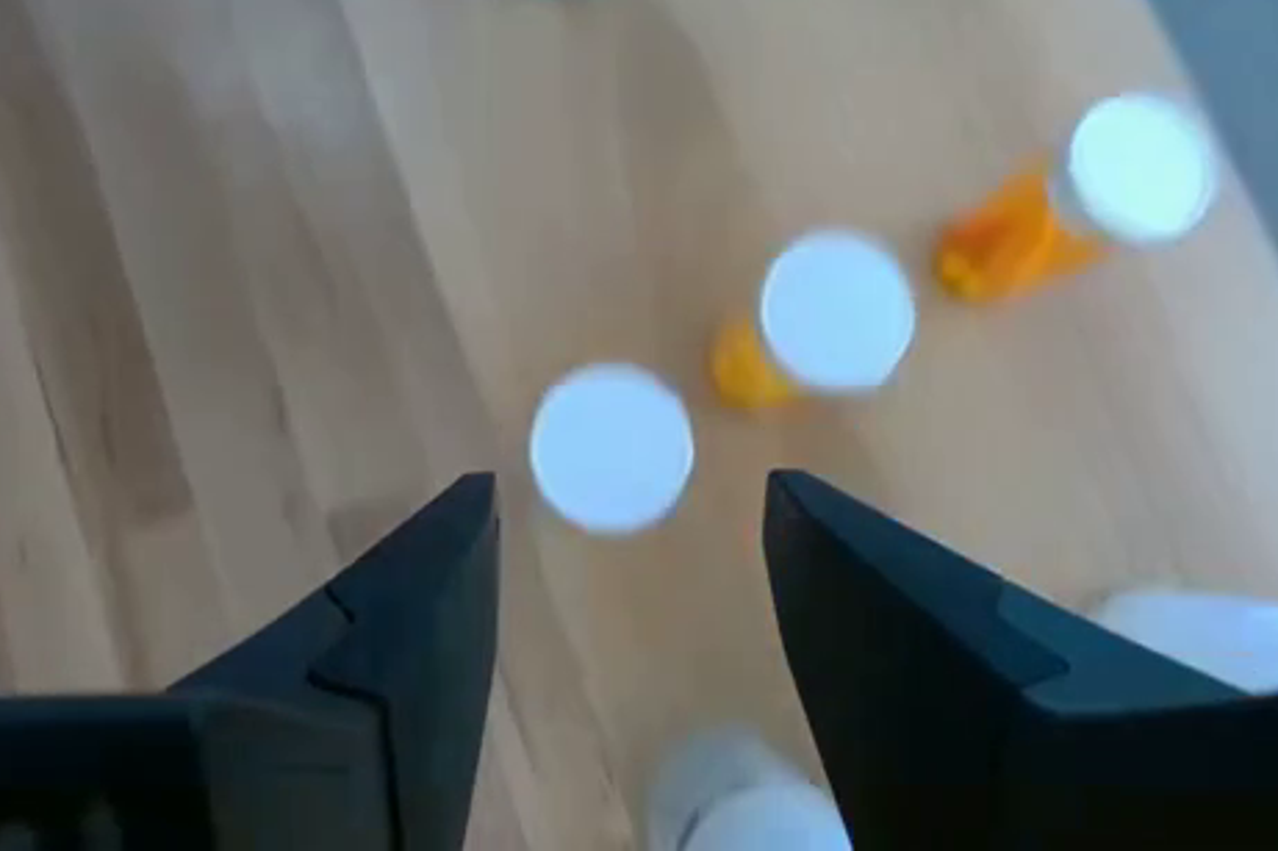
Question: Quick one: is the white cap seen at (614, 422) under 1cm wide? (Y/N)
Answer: N

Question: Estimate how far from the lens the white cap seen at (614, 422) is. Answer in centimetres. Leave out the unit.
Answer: 14.2

